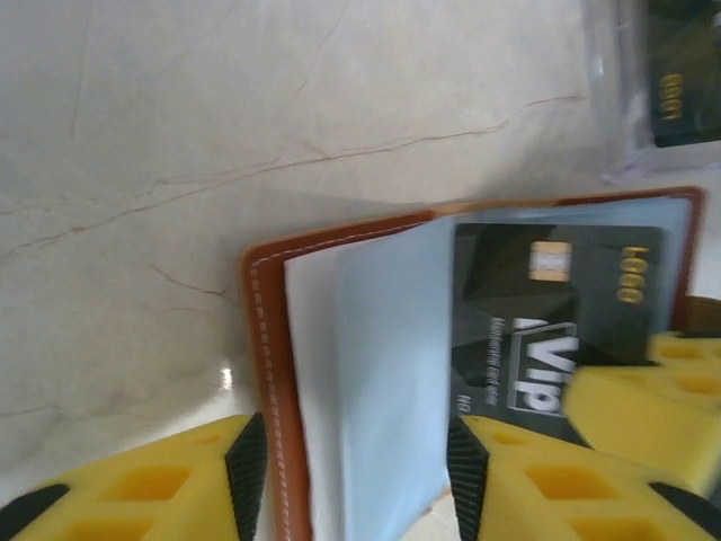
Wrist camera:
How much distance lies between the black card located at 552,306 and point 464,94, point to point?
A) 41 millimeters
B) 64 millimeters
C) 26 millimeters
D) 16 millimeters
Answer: B
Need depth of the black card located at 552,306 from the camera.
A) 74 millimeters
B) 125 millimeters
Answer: B
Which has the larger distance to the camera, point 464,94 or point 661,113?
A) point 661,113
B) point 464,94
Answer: A
